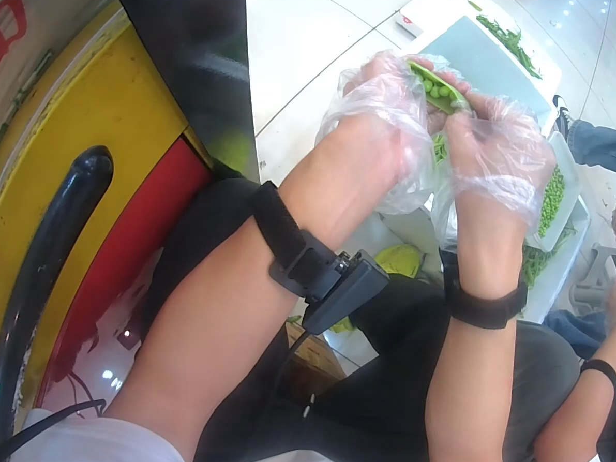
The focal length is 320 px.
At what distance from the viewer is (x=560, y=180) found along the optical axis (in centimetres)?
69.1

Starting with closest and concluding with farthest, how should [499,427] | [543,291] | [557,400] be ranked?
[499,427] < [557,400] < [543,291]

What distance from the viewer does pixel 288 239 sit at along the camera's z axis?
0.190 metres

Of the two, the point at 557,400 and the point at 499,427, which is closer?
the point at 499,427

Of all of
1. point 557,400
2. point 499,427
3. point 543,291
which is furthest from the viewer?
point 543,291

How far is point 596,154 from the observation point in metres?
0.685

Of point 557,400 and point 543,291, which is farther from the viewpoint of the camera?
point 543,291

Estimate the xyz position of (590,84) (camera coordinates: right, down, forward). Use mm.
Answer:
(1271, -750, 920)

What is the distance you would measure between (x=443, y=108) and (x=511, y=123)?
0.074 m

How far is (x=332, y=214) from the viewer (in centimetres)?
19.1

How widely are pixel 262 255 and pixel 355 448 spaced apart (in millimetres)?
276

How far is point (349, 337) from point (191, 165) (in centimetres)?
68.5

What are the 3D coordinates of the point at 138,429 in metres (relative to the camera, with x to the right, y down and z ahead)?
(-0.108, 0.114, 0.144)

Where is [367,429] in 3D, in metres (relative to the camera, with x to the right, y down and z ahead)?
(0.064, 0.233, 0.316)

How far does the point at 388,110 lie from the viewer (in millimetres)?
155

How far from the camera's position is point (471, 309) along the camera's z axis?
200 millimetres

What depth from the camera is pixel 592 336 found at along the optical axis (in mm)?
519

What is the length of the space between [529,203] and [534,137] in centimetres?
4.4

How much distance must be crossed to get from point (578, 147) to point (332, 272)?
103.5 cm

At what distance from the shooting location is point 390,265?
71.2 centimetres

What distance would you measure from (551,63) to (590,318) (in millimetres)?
999

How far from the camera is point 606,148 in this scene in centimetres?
64.5
